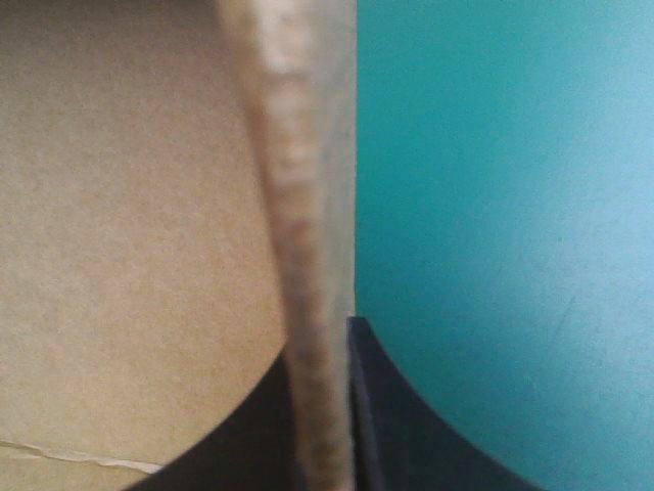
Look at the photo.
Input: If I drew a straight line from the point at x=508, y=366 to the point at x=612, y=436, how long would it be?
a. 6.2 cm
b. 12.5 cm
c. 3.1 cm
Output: a. 6.2 cm
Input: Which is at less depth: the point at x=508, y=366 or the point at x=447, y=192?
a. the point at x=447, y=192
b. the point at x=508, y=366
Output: b. the point at x=508, y=366
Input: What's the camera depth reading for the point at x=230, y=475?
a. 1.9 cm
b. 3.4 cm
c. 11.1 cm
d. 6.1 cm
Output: d. 6.1 cm
